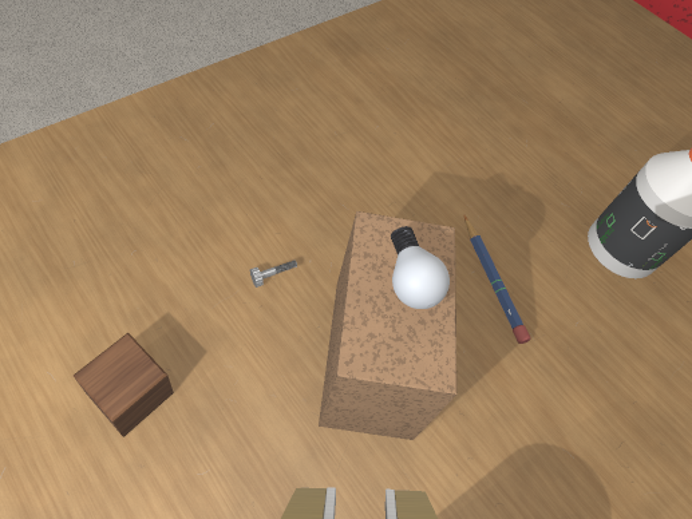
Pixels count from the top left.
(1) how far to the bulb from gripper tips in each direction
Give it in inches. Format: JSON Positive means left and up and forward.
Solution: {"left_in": -1.1, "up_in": 0.2, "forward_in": 7.2}
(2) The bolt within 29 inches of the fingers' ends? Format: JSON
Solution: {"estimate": true}
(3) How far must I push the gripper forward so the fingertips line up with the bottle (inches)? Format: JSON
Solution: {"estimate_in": 12.0}
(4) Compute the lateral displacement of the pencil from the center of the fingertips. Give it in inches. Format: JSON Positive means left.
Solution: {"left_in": -4.2}
